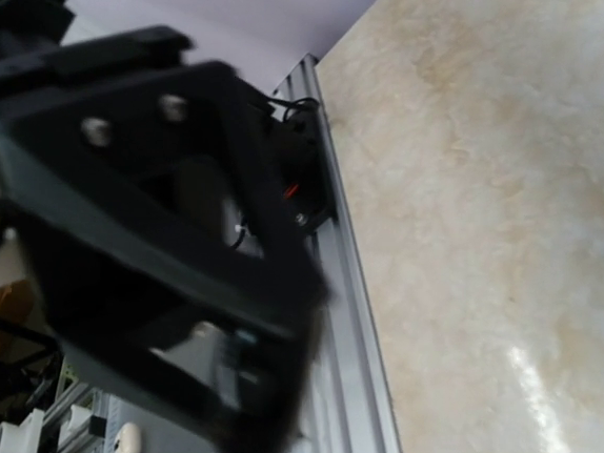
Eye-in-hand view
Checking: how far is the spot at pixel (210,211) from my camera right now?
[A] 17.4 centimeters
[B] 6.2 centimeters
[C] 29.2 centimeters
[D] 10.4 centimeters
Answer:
A
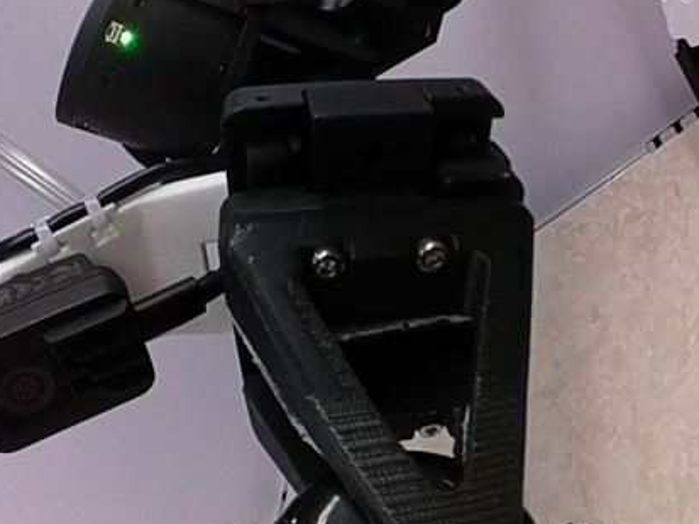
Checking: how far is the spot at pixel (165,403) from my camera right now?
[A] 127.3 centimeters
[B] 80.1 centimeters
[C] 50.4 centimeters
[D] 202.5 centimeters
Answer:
B
